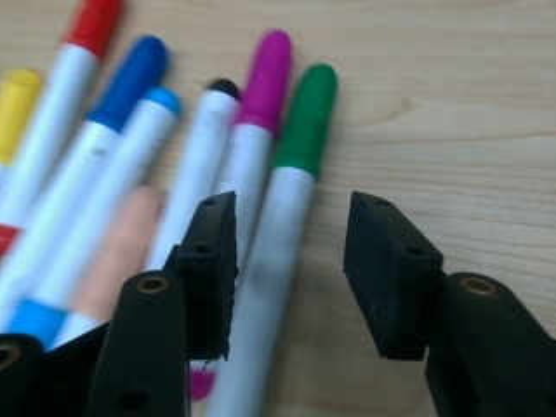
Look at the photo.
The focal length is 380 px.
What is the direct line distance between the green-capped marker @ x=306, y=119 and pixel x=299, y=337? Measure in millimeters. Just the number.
74
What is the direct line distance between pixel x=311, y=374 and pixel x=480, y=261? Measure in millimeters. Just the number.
65
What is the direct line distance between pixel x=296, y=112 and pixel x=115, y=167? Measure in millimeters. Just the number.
68
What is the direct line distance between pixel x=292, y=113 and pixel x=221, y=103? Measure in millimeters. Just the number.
27
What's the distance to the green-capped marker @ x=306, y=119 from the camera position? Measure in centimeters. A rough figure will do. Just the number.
13
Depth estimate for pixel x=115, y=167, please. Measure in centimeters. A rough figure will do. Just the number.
13
